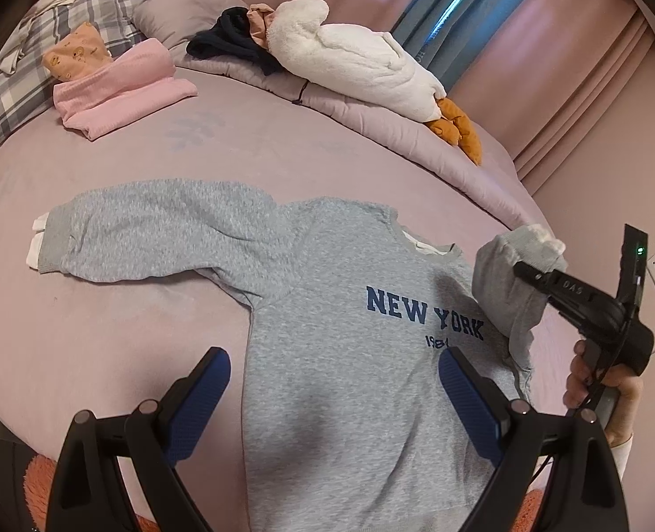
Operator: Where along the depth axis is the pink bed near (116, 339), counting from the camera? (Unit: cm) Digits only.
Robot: 16.9
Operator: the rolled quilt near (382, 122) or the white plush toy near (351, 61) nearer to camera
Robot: white plush toy
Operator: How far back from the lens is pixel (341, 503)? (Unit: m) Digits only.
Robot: 0.158
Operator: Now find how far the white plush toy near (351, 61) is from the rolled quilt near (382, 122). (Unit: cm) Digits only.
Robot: 17.3
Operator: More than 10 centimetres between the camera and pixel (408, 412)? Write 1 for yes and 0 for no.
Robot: 1
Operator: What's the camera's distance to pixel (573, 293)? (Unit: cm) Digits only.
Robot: 14.5
